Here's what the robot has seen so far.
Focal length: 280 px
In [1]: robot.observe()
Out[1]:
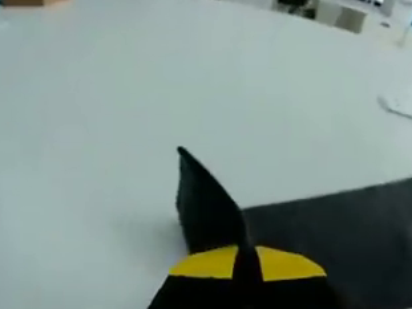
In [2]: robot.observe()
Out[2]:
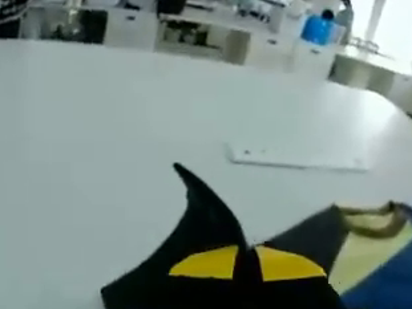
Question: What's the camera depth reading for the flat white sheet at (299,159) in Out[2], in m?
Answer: about 0.459 m

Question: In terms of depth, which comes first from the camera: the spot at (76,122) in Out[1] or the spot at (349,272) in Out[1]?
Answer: the spot at (349,272) in Out[1]

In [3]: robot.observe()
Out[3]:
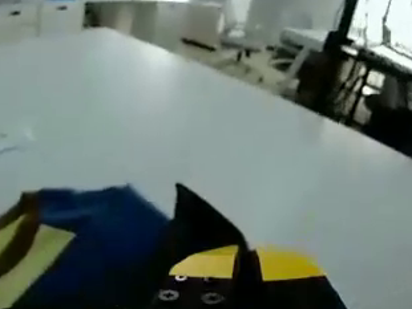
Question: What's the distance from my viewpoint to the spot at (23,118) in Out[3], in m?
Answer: about 0.337 m

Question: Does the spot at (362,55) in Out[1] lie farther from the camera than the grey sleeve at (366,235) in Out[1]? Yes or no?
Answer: yes

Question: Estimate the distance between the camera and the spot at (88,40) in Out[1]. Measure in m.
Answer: about 0.501 m

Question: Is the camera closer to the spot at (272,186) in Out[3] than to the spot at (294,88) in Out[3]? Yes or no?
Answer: yes

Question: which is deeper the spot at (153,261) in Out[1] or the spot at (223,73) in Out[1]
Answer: the spot at (223,73) in Out[1]

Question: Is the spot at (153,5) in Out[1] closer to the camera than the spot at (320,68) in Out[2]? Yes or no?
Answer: yes

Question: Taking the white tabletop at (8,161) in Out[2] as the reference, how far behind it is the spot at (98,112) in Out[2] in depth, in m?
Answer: about 0.155 m

